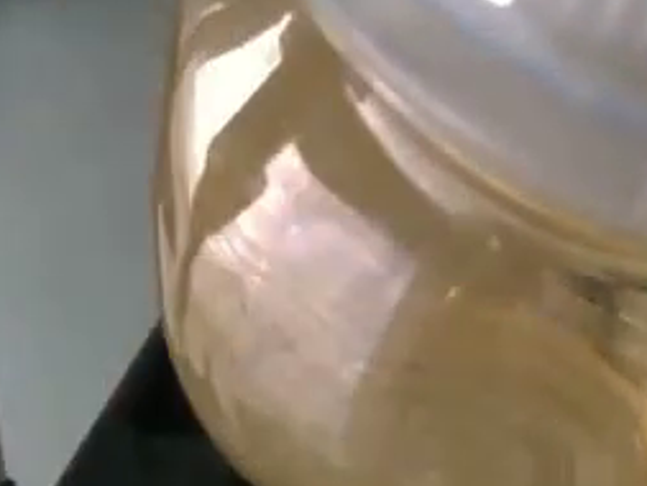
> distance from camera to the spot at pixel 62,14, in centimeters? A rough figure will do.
I'd estimate 215 centimeters.
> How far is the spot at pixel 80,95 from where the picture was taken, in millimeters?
That's 1977 millimeters.
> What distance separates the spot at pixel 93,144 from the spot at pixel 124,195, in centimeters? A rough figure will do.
About 18 centimeters, straight-line.
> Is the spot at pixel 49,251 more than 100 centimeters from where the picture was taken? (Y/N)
Y.
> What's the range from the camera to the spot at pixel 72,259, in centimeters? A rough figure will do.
It's 175 centimeters away.
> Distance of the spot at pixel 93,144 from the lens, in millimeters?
I'd estimate 1888 millimeters.
